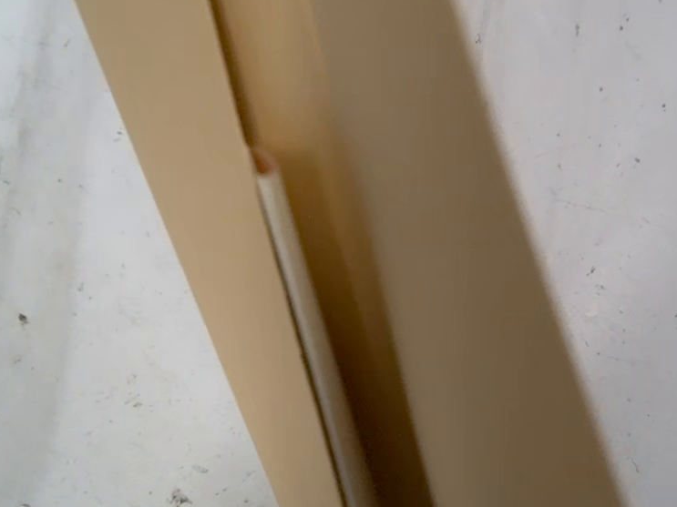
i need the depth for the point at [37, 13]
Around 175 millimetres
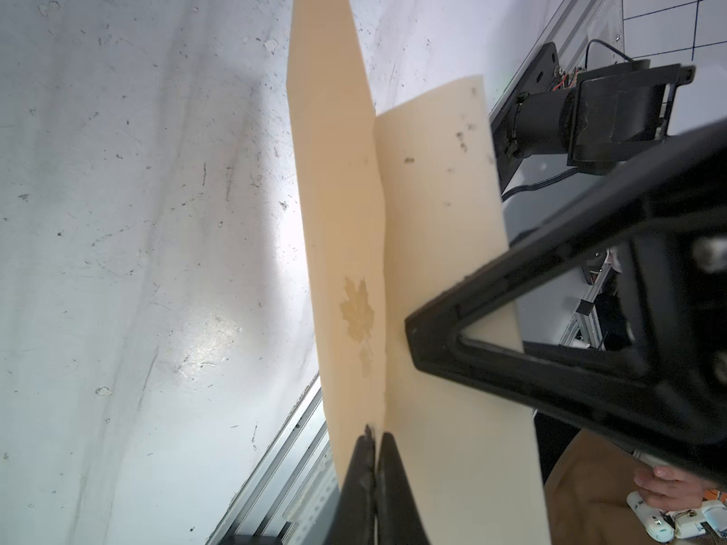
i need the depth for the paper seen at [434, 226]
Around 88 millimetres
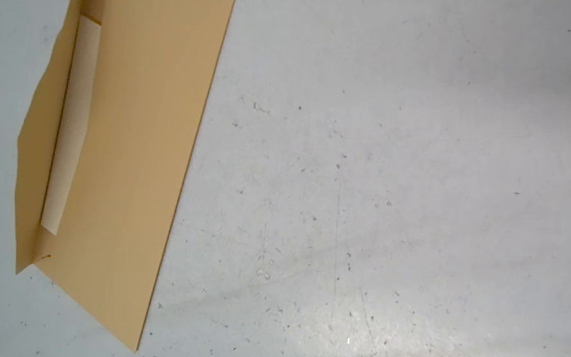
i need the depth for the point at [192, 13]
Around 260 millimetres
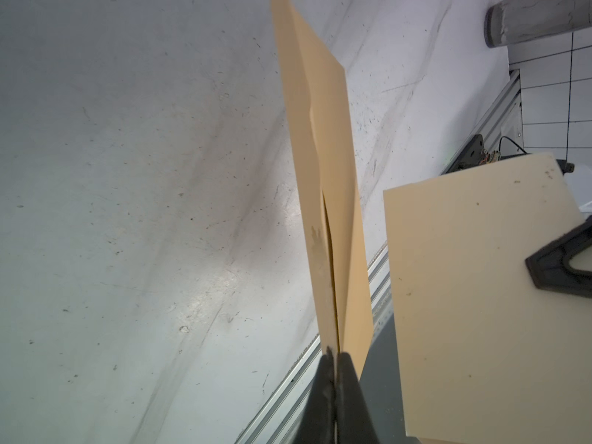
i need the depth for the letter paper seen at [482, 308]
Around 131 millimetres
